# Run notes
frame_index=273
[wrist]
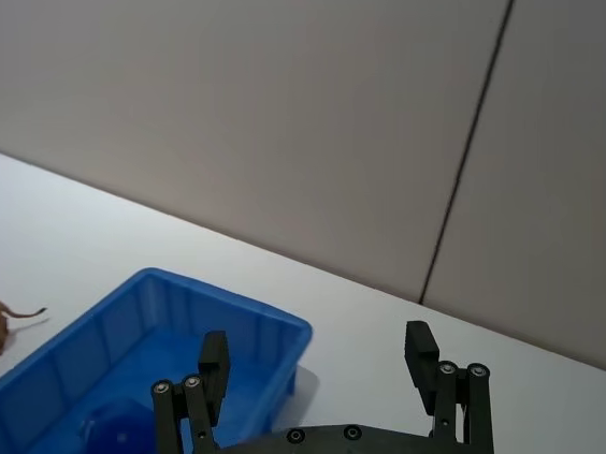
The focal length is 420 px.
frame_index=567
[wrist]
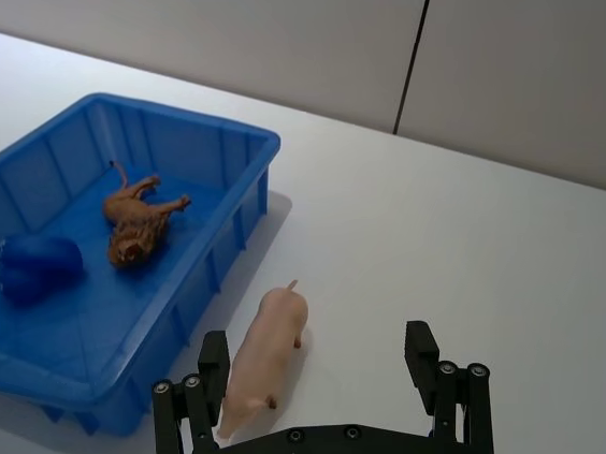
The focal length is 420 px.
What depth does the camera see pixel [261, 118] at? approx. 19.5 in
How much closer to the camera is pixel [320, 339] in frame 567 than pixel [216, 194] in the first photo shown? 11.5 in
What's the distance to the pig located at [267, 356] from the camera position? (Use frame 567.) approx. 9.0 in
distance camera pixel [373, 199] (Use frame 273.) approx. 19.1 in
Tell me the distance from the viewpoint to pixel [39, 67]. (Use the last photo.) approx. 21.4 in
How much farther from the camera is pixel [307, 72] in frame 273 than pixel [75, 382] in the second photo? 10.5 in
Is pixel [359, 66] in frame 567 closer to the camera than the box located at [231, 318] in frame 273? no
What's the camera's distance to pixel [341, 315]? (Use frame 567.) approx. 12.1 in
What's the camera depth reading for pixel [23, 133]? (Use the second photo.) approx. 17.5 in
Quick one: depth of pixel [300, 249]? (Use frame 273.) approx. 22.1 in
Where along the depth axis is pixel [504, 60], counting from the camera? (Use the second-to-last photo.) approx. 14.6 in
